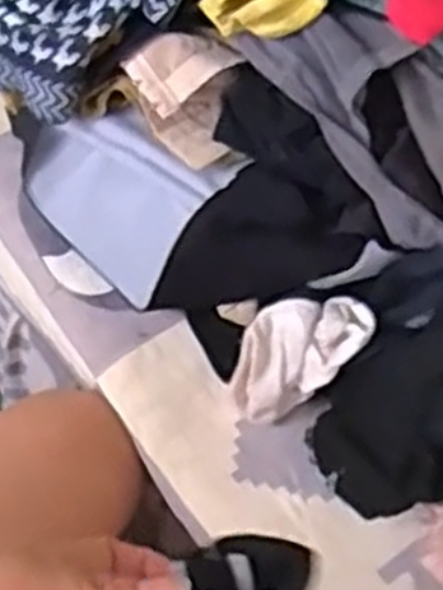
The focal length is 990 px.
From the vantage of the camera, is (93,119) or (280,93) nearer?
(280,93)

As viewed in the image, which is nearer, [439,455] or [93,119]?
[439,455]

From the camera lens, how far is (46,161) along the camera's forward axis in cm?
66.1

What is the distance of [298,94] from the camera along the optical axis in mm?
567

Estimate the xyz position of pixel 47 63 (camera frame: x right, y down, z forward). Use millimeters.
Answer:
(-106, -142, 592)

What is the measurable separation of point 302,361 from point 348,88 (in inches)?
6.31

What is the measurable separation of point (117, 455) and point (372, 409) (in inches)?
6.10

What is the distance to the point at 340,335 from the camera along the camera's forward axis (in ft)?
1.944

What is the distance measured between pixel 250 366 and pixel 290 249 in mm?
75

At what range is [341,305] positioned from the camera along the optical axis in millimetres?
606

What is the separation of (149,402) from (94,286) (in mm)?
84

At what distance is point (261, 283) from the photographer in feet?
1.965

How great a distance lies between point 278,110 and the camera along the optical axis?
579 mm

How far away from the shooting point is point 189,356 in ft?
2.095

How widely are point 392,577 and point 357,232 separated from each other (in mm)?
202

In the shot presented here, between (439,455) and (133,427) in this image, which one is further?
(133,427)

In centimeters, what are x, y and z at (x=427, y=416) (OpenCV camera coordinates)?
(11.3, 6.6, 56.5)

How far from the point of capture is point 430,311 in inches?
23.79

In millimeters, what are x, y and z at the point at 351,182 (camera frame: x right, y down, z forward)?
(76, -66, 583)

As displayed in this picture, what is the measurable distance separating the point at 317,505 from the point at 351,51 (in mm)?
269

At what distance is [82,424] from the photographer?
59.7 centimetres
